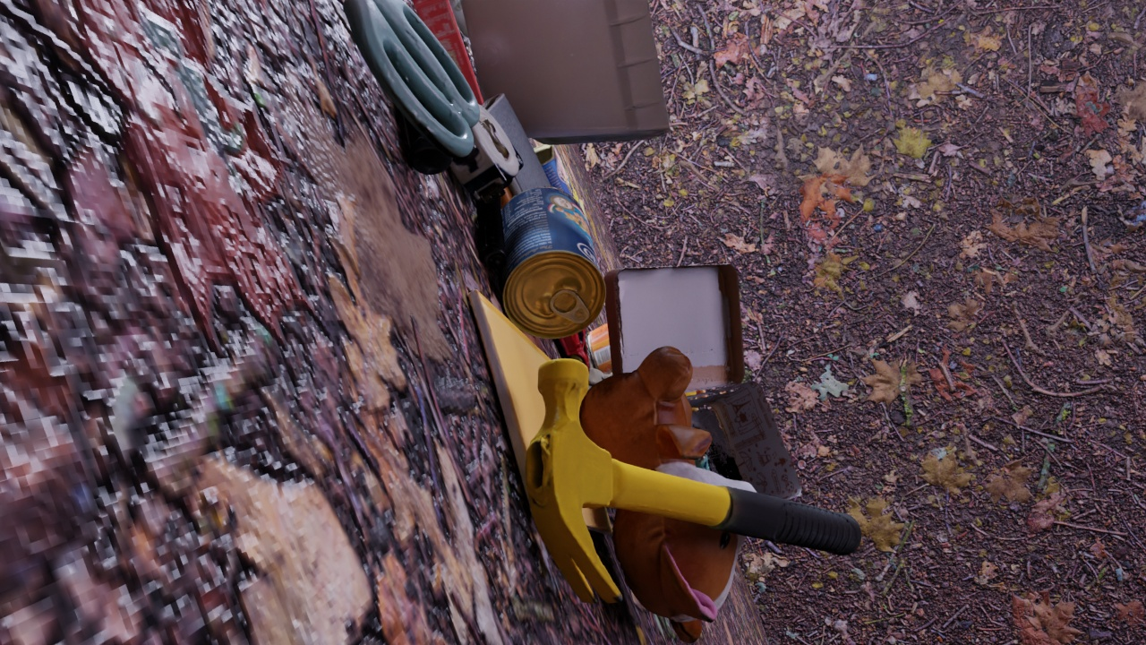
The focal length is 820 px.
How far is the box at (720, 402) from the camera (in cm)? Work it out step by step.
Opposite edges: (699, 266), (768, 495)
Real size ≈ 24.0 cm
Size in the image = √((768 - 699)² + (495 - 266)²) = 239 px
Depth = focal length × real size / size in the image = 820 × 24.0 / 239 = 82.3 cm
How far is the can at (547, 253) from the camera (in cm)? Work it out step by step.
Opposite edges: (551, 187), (551, 339)
Real size ≈ 11.8 cm
Size in the image = 339 - 187 = 152 px
Depth = focal length × real size / size in the image = 820 × 11.8 / 152 = 63.7 cm
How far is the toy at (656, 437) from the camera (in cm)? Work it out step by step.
Opposite edges: (619, 373), (696, 640)
Real size ≈ 20.8 cm
Size in the image = √((696 - 619)² + (640 - 373)²) = 278 px
Depth = focal length × real size / size in the image = 820 × 20.8 / 278 = 61.4 cm
